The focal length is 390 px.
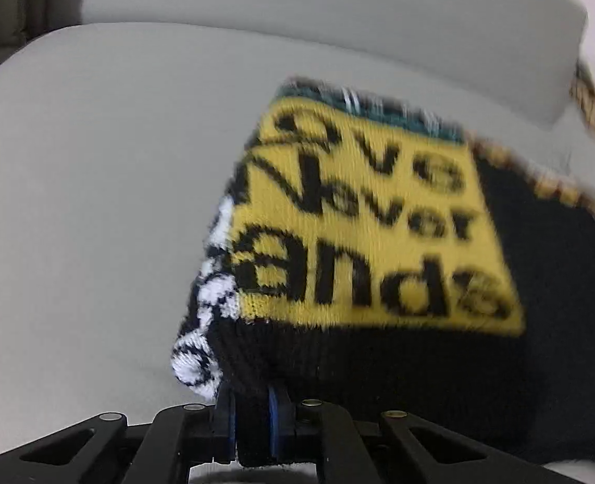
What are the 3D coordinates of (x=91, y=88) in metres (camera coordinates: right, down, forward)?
(-0.188, -0.153, 0.315)

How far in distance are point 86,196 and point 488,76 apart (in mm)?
540

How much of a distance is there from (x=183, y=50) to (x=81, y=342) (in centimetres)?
33.7

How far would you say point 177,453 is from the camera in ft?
0.230

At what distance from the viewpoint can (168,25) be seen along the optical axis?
42.5 cm

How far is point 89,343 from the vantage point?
0.169 metres

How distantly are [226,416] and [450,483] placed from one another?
62mm

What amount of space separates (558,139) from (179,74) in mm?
500

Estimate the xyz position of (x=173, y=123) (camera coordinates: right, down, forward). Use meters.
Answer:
(-0.095, -0.096, 0.290)

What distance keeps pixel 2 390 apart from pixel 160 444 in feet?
0.452

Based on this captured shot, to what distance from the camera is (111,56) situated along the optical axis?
0.361m

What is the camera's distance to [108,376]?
0.162 m

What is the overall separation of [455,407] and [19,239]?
264mm

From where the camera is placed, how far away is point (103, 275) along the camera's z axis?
19.5 cm

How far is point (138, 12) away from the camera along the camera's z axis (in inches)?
18.31

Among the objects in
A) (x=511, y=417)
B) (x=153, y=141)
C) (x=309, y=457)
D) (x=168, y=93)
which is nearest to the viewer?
(x=309, y=457)

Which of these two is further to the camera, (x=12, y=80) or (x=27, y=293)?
(x=12, y=80)

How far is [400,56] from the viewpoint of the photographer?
0.496 meters

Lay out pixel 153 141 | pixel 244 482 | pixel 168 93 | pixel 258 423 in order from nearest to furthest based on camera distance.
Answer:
1. pixel 258 423
2. pixel 244 482
3. pixel 153 141
4. pixel 168 93

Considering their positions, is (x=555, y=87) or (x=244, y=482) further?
(x=555, y=87)

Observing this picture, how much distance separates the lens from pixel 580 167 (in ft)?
1.369

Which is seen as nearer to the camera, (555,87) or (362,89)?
(362,89)

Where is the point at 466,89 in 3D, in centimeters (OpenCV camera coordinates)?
(22.0, -20.3, 45.1)
